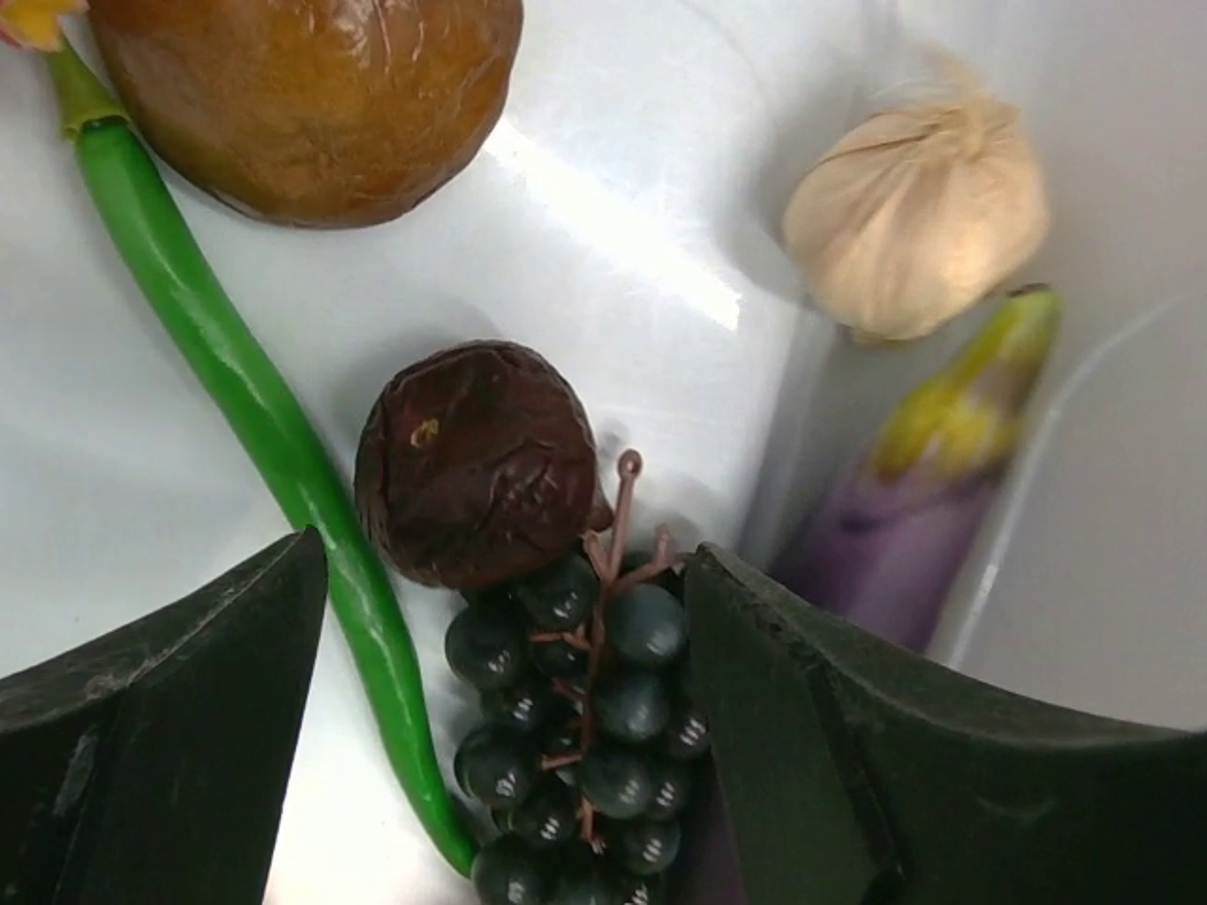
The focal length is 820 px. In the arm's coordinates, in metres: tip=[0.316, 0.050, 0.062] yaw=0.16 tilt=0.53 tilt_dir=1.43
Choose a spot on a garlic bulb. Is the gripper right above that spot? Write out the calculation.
Garlic bulb: pixel (917, 208)
Spot straight below the gripper: (499, 556)
Gap right in the image ≈ 0.075 m
Gap up in the image ≈ 0.061 m
Image right, in the arm's axes = (cos(yaw), sin(yaw)) = (cos(0.16), sin(0.16)) = (0.987, 0.159)
Image up, in the arm's axes = (-sin(yaw), cos(yaw)) = (-0.159, 0.987)
Move = gap right × image right + gap up × image up = 0.075 × (0.987, 0.159) + 0.061 × (-0.159, 0.987) = (0.064, 0.072) m
Target = tip + move = (0.316, 0.050) + (0.064, 0.072) = (0.380, 0.122) m
Distance to move = √(0.064² + 0.072²) = 0.096 m
Lined up (within 0.02 m)? 0.096 ≥ 0.02, so no
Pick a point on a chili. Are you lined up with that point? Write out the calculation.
Chili: pixel (134, 202)
Spot straight below the gripper: (499, 556)
Gap right in the image ≈ -0.062 m
Gap up in the image ≈ 0.063 m
Image right, in the arm's axes = (cos(yaw), sin(yaw)) = (cos(0.16), sin(0.16)) = (0.987, 0.159)
Image up, in the arm's axes = (-sin(yaw), cos(yaw)) = (-0.159, 0.987)
Move = gap right × image right + gap up × image up = -0.062 × (0.987, 0.159) + 0.063 × (-0.159, 0.987) = (-0.071, 0.052) m
Target = tip + move = (0.316, 0.050) + (-0.071, 0.052) = (0.245, 0.102) m
Distance to move = √((-0.071)² + 0.052²) = 0.088 m
Lined up (within 0.02 m)? 0.088 ≥ 0.02, so no
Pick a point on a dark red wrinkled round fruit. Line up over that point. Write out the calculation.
Dark red wrinkled round fruit: pixel (478, 500)
Spot straight below the gripper: (499, 556)
Gap right in the image ≈ -0.004 m
Gap up in the image ≈ 0.013 m
Image right, in the arm's axes = (cos(yaw), sin(yaw)) = (cos(0.16), sin(0.16)) = (0.987, 0.159)
Image up, in the arm's axes = (-sin(yaw), cos(yaw)) = (-0.159, 0.987)
Move = gap right × image right + gap up × image up = -0.004 × (0.987, 0.159) + 0.013 × (-0.159, 0.987) = (-0.006, 0.012) m
Target = tip + move = (0.316, 0.050) + (-0.006, 0.012) = (0.310, 0.062) m
Distance to move = √((-0.006)² + 0.012²) = 0.013 m
Lined up before moving (within 0.02 m)? 0.013 < 0.02, so yes
